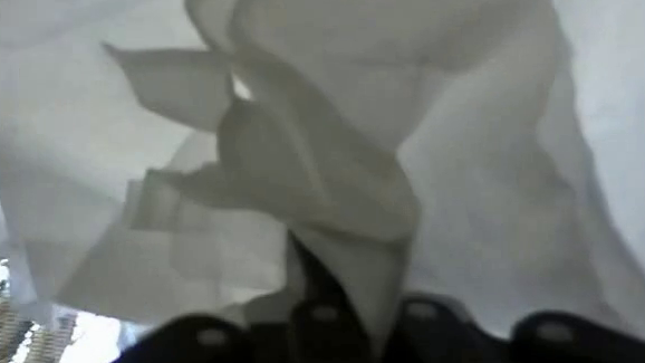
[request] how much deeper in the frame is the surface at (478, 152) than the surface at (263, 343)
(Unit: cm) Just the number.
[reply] 2.6
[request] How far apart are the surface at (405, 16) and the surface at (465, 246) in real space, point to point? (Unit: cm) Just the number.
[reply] 4.4
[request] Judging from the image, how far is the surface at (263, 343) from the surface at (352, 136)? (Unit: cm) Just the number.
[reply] 4.3
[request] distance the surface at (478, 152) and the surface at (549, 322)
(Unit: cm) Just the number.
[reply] 3.6
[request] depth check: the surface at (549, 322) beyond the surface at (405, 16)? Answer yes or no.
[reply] No.
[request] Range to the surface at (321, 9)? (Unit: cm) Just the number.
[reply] 15.0
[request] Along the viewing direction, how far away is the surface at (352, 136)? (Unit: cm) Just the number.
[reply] 15.1
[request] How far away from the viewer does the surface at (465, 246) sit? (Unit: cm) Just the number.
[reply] 15.7
